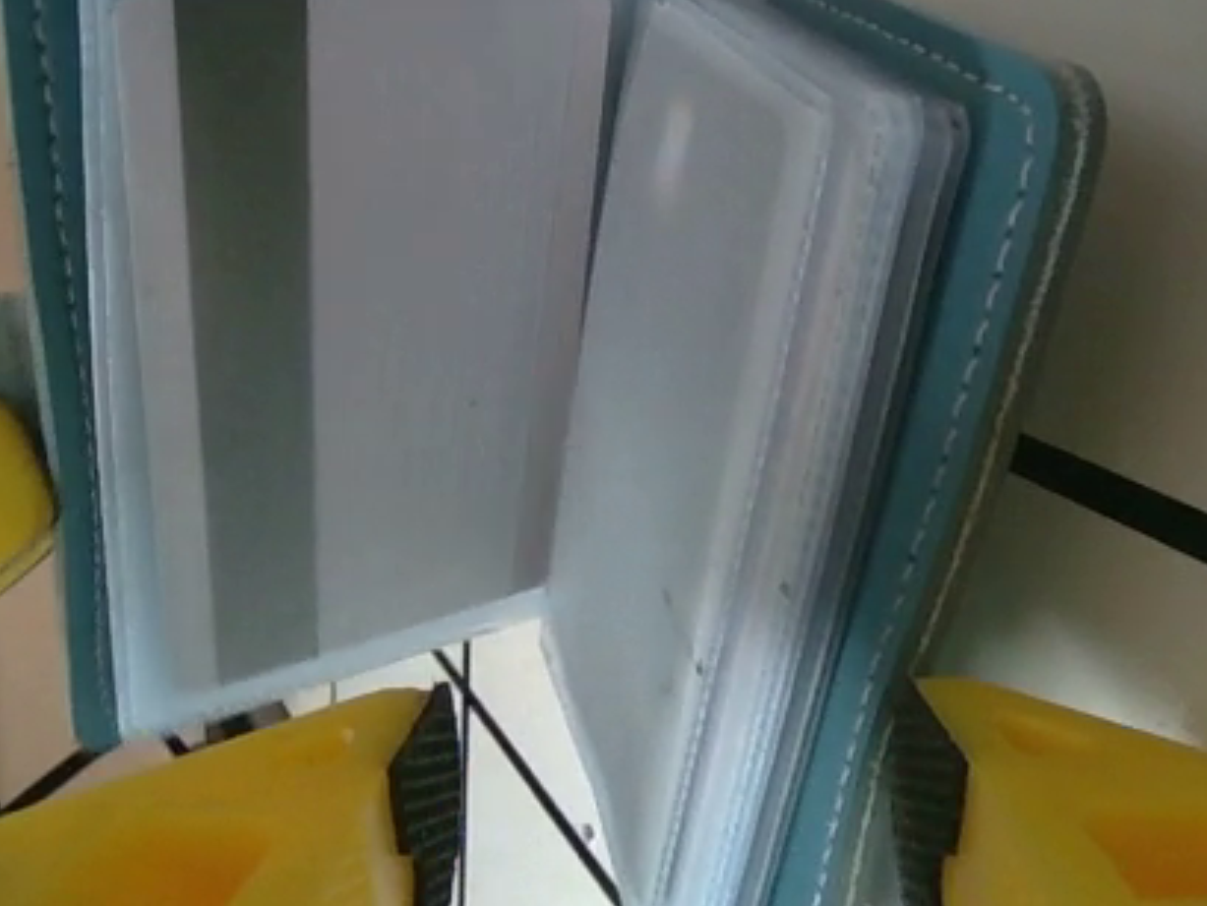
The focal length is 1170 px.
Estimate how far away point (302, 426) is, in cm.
12.3
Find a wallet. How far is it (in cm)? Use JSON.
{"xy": [579, 272], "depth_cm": 13.1}
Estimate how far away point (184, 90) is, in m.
0.104
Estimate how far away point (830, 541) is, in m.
0.094
